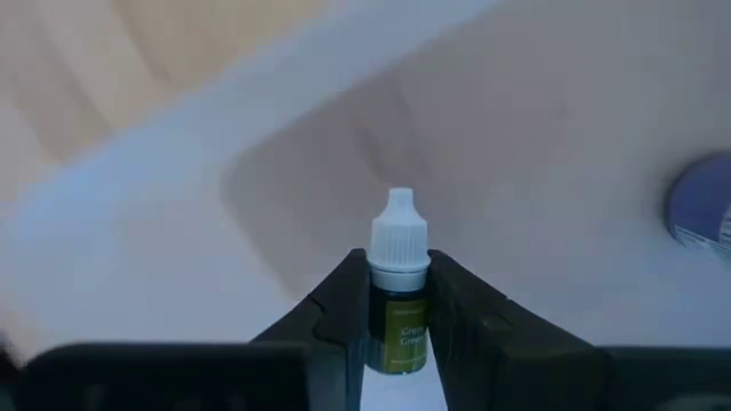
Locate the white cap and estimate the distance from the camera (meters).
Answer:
(399, 239), 0.092 meters

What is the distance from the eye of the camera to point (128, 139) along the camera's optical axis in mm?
119

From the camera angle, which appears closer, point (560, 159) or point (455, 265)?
point (455, 265)

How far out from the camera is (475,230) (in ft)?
0.407

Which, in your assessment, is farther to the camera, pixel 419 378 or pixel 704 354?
pixel 419 378

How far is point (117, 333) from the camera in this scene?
142mm

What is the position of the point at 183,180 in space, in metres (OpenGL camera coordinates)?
(-0.061, 0.008, -0.123)

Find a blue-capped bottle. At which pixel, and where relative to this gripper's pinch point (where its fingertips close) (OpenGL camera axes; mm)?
(703, 217), offset (90, 15, 0)

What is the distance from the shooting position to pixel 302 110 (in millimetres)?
114

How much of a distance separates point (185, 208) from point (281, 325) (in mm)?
80

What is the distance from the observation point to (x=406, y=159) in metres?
0.118

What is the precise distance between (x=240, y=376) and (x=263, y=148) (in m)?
0.092

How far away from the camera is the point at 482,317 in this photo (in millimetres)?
67

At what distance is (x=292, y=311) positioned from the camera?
0.069m

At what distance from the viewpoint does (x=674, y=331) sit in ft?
0.436

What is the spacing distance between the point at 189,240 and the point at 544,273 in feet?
0.408

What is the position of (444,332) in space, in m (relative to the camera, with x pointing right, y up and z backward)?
(0.019, -0.030, -0.088)

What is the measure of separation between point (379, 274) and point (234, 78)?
73mm

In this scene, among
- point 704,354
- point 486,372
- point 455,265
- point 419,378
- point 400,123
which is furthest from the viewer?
point 419,378
